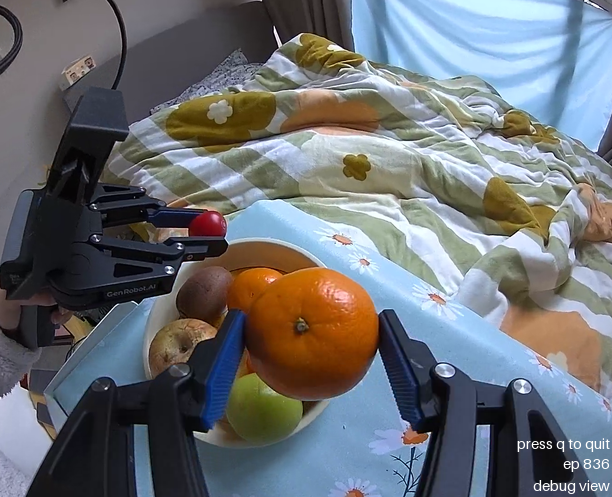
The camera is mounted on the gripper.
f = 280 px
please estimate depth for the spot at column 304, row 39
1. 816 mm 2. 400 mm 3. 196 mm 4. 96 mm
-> 1
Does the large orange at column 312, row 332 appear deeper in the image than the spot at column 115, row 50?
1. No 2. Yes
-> 1
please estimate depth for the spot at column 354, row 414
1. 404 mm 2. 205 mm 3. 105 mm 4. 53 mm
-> 2
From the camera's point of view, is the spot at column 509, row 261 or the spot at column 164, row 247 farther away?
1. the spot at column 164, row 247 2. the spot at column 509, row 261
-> 2
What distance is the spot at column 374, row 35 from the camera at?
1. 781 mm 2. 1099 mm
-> 2
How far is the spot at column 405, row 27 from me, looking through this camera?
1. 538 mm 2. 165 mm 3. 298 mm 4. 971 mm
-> 4
